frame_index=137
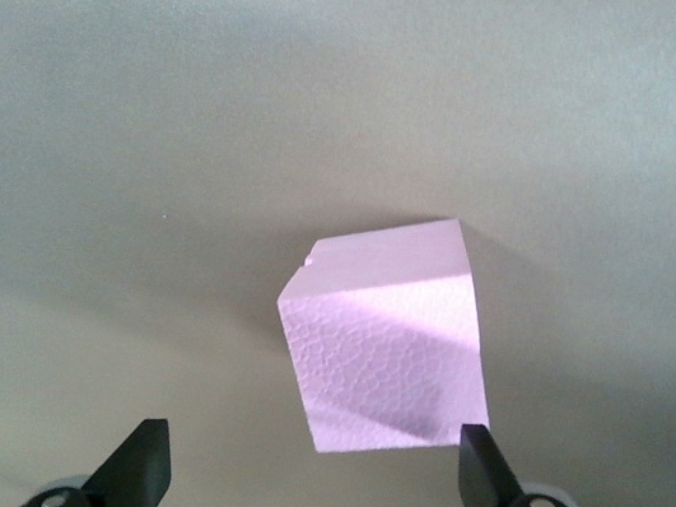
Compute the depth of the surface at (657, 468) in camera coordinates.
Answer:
22.0 centimeters
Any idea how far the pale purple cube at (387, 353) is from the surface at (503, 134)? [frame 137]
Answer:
9.5 centimeters
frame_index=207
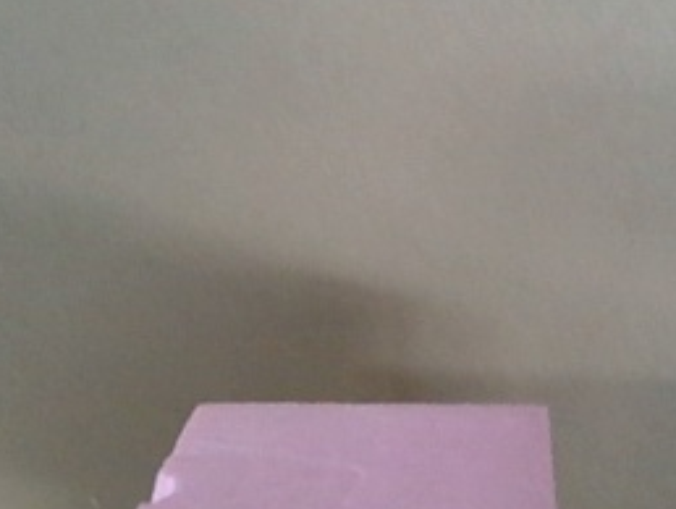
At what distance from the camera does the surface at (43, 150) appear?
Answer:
21.3 centimeters
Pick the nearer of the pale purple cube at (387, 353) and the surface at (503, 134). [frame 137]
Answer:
the pale purple cube at (387, 353)
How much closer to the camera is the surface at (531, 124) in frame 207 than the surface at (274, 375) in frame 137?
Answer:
3.7 centimeters
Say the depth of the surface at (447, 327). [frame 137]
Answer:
14.0 centimeters
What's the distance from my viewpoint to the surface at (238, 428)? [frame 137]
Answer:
25.0 centimeters
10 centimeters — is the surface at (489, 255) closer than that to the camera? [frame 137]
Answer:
no
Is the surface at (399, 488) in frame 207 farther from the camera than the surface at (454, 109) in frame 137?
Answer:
no
